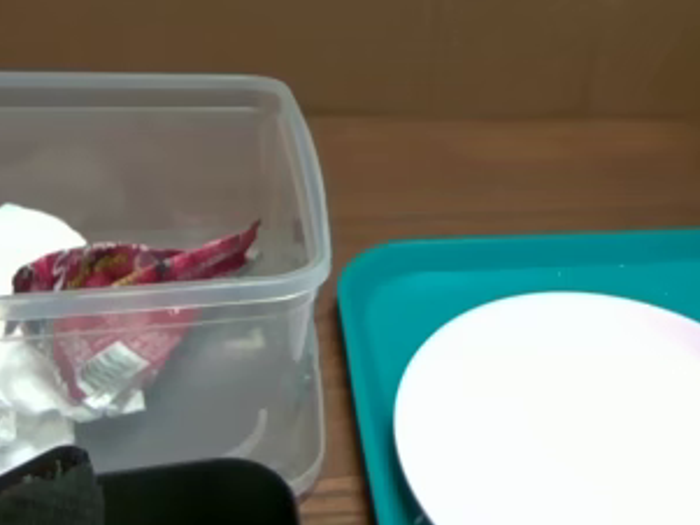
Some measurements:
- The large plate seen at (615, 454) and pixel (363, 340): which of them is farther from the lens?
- Pixel (363, 340).
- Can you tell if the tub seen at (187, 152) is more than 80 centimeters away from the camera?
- No.
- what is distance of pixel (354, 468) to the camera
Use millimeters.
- Approximately 314 millimeters.
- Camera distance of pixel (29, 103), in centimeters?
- Approximately 37.6 centimeters.
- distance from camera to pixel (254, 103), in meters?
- Approximately 0.381 meters.
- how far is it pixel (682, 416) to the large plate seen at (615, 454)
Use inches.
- Approximately 1.7 inches.
